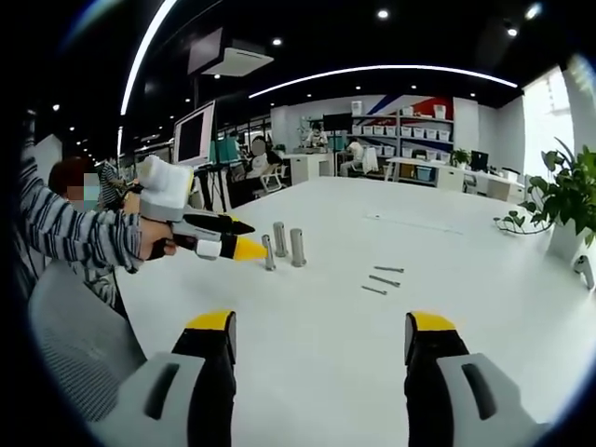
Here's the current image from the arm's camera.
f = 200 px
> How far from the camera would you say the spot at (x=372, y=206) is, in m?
about 0.627 m
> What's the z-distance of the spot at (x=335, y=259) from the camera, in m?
about 0.351 m
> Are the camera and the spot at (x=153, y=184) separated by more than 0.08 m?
yes
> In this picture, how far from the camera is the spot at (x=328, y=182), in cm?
about 104.4 cm
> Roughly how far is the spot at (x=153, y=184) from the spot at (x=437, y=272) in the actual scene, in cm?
about 42.7 cm
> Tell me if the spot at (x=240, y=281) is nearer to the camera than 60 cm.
yes
